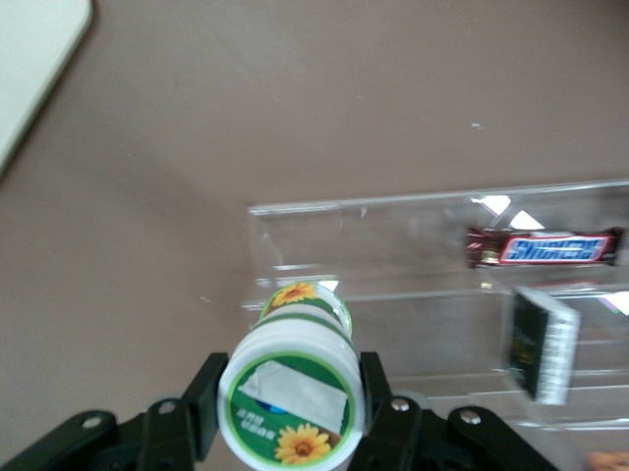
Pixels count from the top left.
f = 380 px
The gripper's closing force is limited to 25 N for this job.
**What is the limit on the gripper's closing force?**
25 N

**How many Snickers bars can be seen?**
There is one Snickers bar.

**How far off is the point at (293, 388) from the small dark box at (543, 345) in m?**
0.227 metres.

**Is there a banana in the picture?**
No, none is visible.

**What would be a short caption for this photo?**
Gripper holding a white and green container

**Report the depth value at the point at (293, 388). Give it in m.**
0.132 metres.

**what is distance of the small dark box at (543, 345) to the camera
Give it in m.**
0.276 metres.

